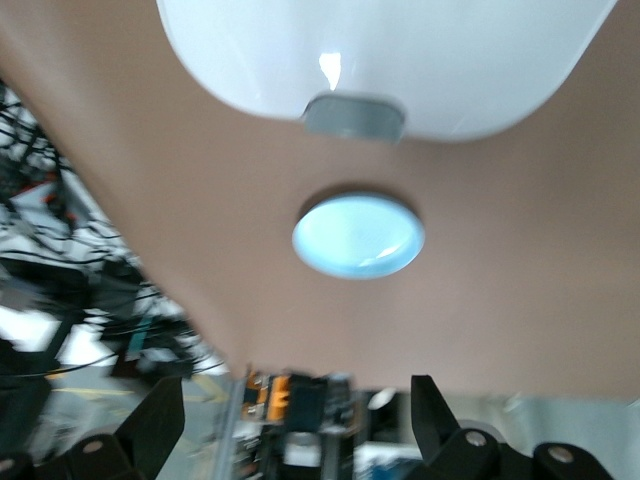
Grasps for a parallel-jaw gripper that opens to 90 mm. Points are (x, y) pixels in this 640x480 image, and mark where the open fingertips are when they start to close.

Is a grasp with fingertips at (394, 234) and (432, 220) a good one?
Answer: Yes

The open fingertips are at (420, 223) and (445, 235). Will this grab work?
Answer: No

